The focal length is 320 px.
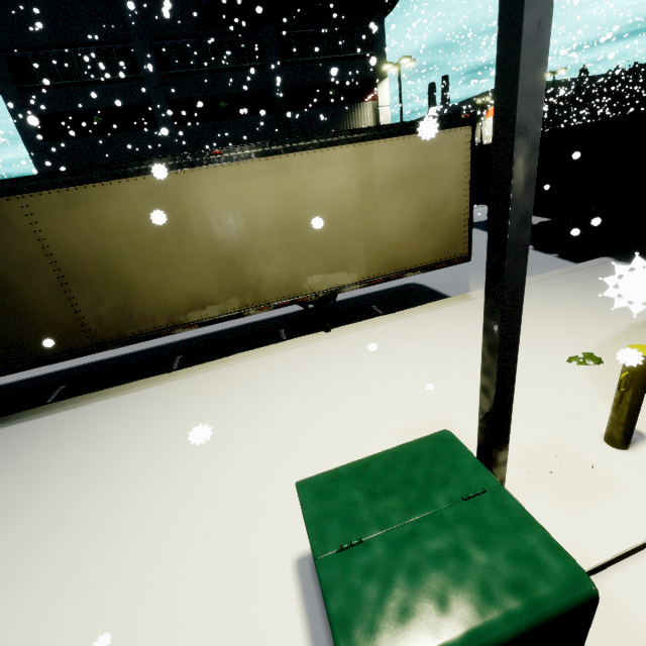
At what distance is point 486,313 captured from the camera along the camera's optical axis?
2346mm

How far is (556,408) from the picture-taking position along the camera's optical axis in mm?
4074

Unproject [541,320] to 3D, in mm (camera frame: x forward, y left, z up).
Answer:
(6148, -4160, 48)

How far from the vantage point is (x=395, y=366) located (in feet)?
18.0

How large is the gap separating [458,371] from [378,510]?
11.3ft

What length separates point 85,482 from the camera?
418cm

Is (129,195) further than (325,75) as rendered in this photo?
No

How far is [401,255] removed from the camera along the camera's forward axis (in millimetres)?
6680

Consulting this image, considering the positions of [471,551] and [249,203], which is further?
[249,203]

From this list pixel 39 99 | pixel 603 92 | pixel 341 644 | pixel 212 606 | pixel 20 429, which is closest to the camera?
pixel 341 644

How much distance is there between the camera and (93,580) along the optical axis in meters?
3.03

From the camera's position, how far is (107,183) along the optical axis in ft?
16.1

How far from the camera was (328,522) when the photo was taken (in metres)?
2.17

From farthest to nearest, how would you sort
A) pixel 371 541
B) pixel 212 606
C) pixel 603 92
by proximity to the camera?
pixel 603 92 → pixel 212 606 → pixel 371 541

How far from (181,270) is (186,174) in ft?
5.09

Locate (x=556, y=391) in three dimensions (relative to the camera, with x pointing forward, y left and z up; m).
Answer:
(4.35, -3.15, -0.92)

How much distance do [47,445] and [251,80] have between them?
25.4 m

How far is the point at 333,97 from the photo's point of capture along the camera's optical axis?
78.8ft

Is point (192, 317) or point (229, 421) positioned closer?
point (229, 421)

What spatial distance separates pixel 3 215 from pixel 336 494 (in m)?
6.00

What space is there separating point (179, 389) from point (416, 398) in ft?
13.8

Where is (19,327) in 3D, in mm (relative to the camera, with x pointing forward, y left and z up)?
(5262, 4941, -74)

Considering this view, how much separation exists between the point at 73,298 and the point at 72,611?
4.30 metres
